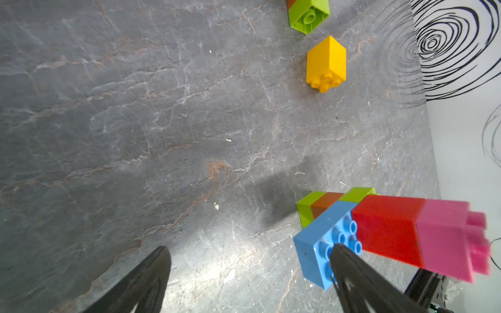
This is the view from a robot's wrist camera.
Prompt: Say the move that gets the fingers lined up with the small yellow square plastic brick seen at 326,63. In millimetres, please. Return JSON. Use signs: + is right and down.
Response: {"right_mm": 85, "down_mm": -87}

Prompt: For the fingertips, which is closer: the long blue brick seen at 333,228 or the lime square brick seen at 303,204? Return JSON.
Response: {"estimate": "long blue brick"}

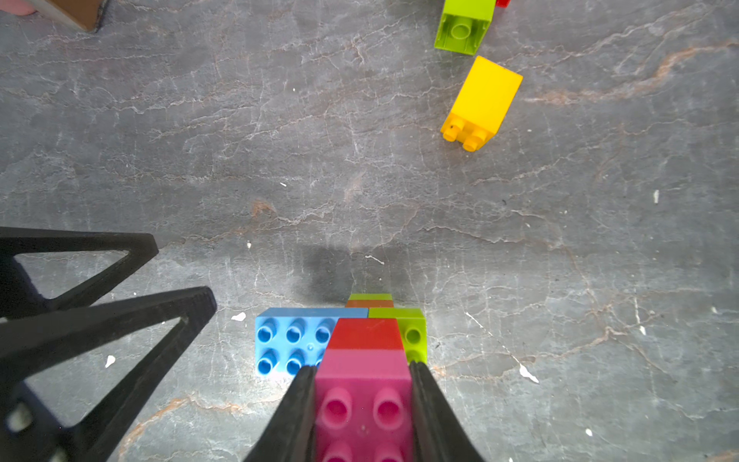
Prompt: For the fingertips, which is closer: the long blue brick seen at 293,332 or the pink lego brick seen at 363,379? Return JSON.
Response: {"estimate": "pink lego brick"}

